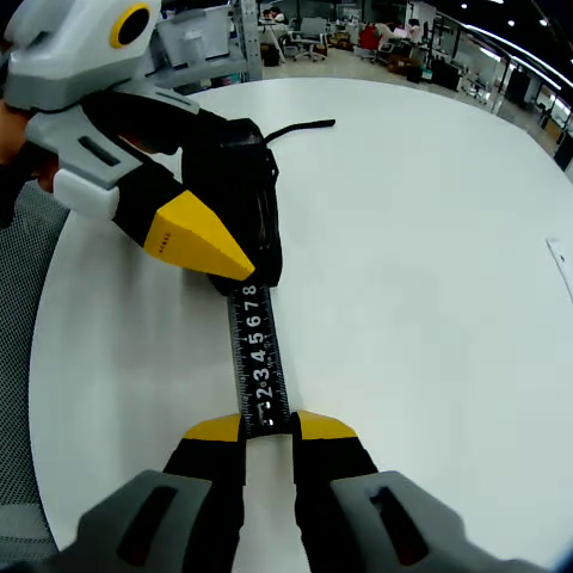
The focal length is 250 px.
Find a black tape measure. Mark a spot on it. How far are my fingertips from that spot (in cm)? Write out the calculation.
Where the fingertips would meet: at (279, 410), depth ≈ 12.5 cm
Black tape measure: at (264, 406), depth ≈ 11.1 cm
Ahead = object depth − fingertip depth = 11.1 − 12.5 = -1.4 cm
Right of the fingertips ≈ -0.8 cm
Down from the fingertips ≈ -0.9 cm
Straight-line distance = √(ahead² + right² + down²) = √((-1.4)² + (-0.8)² + (-0.9)²) = 1.8 cm
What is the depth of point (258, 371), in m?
0.119
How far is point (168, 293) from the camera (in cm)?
16.3
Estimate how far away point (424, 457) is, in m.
0.105
